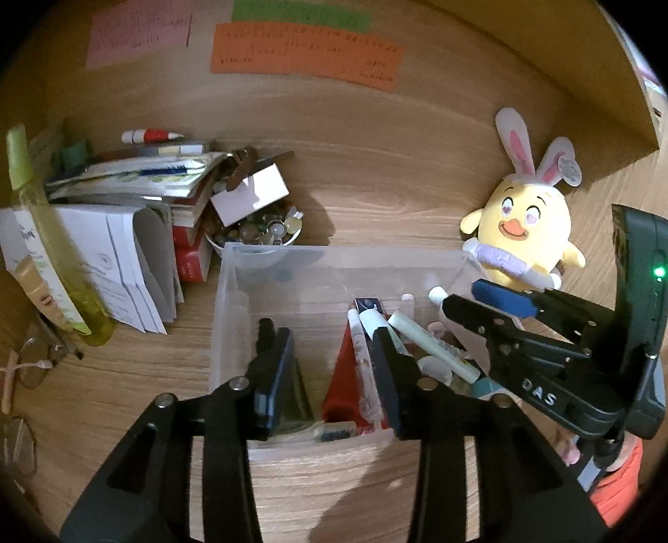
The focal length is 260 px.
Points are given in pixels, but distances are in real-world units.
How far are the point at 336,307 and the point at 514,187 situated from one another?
0.994ft

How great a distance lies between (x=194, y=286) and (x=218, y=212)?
90 mm

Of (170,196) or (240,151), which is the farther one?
(240,151)

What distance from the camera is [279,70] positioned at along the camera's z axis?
0.679ft

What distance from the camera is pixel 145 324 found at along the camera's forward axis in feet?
0.631

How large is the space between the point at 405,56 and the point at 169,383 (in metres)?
0.414

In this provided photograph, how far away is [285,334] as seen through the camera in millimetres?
112

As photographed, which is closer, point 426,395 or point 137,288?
point 426,395

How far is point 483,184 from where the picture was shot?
1.173 feet

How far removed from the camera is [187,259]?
0.734 ft

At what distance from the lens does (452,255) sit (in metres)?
0.262

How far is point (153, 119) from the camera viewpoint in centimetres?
20.0

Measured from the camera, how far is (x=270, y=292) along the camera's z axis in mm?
246

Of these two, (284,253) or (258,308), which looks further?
(258,308)

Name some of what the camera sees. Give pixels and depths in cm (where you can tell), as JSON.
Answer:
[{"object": "pale green tube", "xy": [434, 349], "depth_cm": 21.5}, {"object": "dark green bottle", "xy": [297, 402], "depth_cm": 15.3}, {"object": "clear plastic bin", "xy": [234, 267]}]

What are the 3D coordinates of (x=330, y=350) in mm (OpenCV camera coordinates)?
(-4, 74, 234)

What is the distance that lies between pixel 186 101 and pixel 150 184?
0.137m

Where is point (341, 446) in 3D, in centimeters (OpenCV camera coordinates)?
(0.4, 8.8, 10.8)
